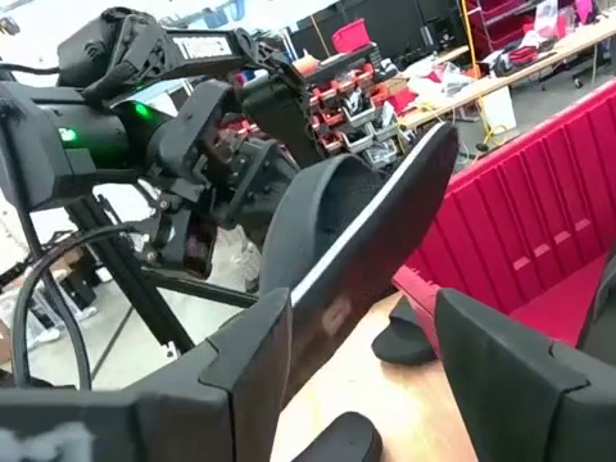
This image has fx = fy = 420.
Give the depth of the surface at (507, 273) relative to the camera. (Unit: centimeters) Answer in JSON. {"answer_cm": 49.9}
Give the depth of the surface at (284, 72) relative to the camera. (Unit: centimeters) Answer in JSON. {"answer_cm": 53.6}
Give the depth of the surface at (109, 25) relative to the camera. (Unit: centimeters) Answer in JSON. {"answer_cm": 30.9}
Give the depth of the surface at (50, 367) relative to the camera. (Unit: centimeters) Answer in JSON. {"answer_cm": 346.4}
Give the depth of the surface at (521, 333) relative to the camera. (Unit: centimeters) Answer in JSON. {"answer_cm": 7.5}
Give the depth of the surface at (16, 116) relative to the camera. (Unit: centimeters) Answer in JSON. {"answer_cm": 25.7}
